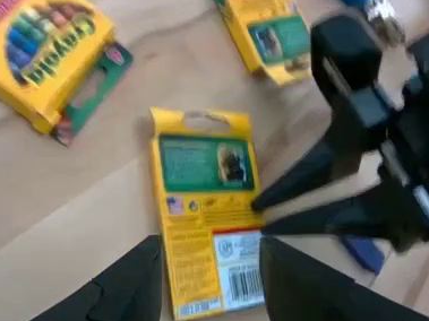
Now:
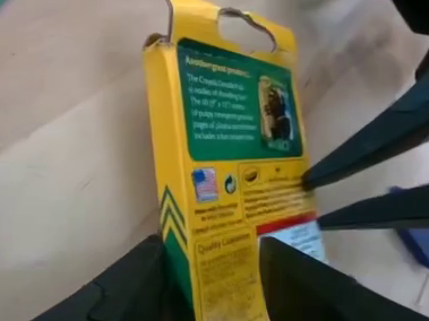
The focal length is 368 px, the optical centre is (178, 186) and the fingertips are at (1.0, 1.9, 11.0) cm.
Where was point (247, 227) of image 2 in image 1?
[205, 229]
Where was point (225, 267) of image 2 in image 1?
[189, 249]
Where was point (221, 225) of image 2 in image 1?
[186, 226]
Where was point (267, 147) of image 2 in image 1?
[223, 185]
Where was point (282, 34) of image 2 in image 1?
[236, 120]
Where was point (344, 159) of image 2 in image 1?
[275, 193]
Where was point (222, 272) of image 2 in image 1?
[186, 252]
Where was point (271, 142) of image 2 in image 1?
[226, 183]
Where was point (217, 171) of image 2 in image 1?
[184, 198]
